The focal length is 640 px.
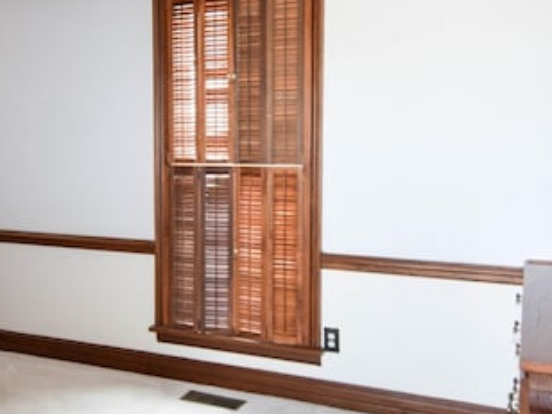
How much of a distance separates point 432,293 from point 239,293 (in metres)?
0.97

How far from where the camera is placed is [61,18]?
3.62 meters

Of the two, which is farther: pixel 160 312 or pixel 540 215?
pixel 160 312

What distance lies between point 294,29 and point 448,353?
65.4 inches

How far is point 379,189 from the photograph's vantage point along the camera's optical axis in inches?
119

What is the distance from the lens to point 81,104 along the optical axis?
3.62 m

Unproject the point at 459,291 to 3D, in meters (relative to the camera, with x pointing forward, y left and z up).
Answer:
(2.91, -0.81, -0.37)

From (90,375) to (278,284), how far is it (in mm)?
1220

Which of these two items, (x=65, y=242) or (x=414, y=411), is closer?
(x=414, y=411)

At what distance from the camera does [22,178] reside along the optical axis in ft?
12.6

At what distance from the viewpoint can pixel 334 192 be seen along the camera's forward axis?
310 cm

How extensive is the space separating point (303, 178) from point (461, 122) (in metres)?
0.77

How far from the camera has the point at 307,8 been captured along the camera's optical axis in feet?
9.95

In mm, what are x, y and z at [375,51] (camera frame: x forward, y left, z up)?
(2952, -454, 717)

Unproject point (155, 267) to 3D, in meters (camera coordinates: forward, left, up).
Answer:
(3.51, 0.67, -0.33)

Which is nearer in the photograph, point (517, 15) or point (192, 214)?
point (517, 15)

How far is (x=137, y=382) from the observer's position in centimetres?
345

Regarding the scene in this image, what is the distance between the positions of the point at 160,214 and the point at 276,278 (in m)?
0.74

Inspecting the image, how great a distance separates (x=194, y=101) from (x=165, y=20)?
46 centimetres

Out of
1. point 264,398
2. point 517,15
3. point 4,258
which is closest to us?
point 517,15

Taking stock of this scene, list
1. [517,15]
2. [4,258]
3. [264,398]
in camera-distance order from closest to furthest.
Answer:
1. [517,15]
2. [264,398]
3. [4,258]

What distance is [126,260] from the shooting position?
11.8ft

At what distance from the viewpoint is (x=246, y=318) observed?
331 cm
